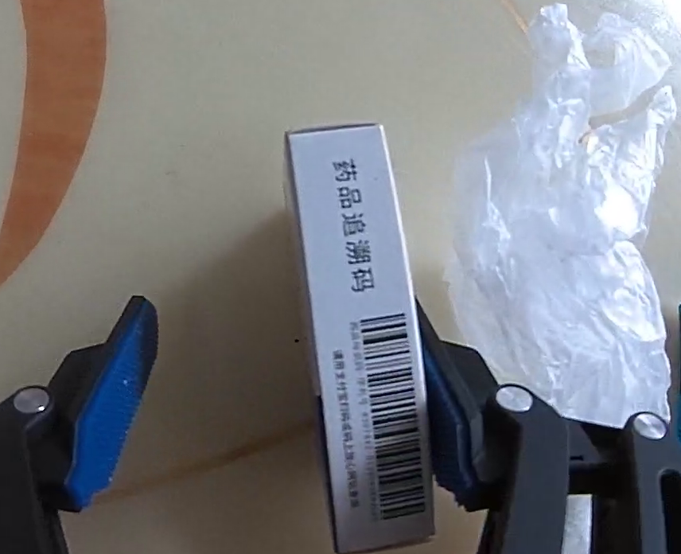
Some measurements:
At which pixel can you see a white box, and how far away, in m?
column 359, row 334, 0.088 m
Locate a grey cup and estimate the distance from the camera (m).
I can't spot any grey cup.
Locate the round cream worktop and estimate the distance from the camera (m).
column 243, row 8, 0.156 m
